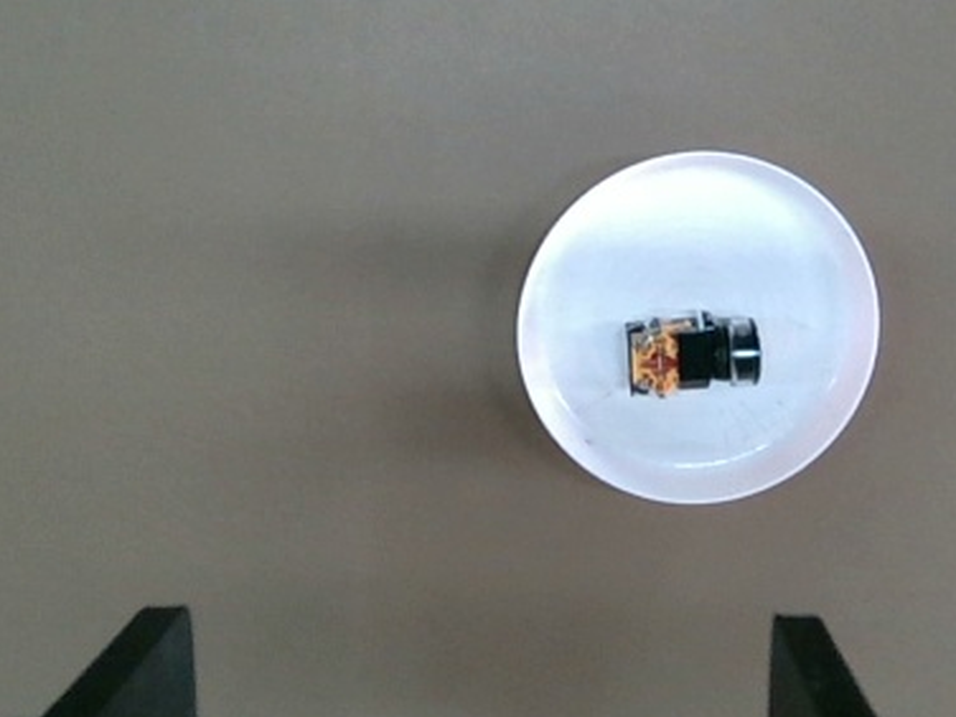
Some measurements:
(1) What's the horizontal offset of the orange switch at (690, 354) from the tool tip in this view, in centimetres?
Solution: My estimate is 8.1 cm to the right.
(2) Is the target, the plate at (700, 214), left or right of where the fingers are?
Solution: Confirmed: right.
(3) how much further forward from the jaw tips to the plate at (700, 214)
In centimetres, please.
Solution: Around 35.0 cm forward.
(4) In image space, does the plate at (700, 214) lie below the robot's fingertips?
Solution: No.
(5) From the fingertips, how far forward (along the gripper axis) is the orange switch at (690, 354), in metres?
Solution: I'd say 0.330 m.
